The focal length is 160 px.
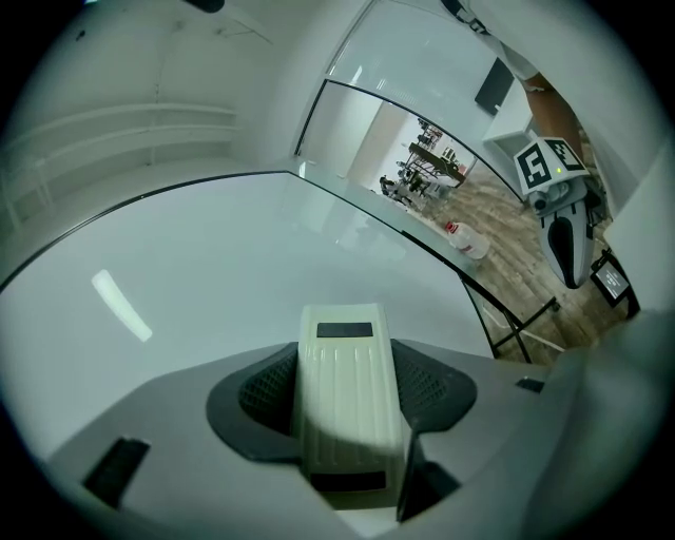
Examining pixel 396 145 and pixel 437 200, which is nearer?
pixel 396 145

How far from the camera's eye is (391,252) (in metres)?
0.434

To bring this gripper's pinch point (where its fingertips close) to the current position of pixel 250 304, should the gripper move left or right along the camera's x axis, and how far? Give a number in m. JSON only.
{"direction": "left", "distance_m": 0.110}

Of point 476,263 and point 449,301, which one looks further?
point 476,263

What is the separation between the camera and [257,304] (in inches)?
6.66

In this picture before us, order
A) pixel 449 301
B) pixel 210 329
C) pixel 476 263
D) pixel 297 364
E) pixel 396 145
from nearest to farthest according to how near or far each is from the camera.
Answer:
pixel 297 364 < pixel 210 329 < pixel 449 301 < pixel 476 263 < pixel 396 145

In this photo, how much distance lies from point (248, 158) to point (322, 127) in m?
1.936

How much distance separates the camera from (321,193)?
1.863 ft

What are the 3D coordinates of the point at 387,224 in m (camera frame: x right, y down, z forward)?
(0.195, -0.175, 0.625)

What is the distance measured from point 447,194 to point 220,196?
12.655ft

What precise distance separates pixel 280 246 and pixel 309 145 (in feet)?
11.973

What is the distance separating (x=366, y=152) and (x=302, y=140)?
6.866 feet

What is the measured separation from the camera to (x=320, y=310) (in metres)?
0.096

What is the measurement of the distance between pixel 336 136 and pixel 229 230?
3.537m

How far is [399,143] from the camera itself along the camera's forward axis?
108.06 inches

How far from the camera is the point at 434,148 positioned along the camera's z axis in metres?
2.465

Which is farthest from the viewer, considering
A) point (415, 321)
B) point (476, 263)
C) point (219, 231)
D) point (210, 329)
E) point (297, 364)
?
point (476, 263)

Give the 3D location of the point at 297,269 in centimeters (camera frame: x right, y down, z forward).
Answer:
(-6.4, 0.4, 23.8)

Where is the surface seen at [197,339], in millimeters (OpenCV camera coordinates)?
(-134, 68, 113)

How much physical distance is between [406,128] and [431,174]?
1.124 meters

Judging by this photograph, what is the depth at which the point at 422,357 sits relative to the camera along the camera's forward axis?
61 millimetres

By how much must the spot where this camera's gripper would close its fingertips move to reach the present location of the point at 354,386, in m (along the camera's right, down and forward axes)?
(-0.001, 0.006, -0.043)

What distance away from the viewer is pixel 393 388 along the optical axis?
0.068 meters

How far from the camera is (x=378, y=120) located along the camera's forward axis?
2528mm

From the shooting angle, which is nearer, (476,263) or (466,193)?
(476,263)

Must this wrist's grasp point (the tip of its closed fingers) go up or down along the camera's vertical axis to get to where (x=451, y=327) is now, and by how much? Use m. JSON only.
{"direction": "down", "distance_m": 0.078}

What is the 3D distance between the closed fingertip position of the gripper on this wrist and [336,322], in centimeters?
3.0
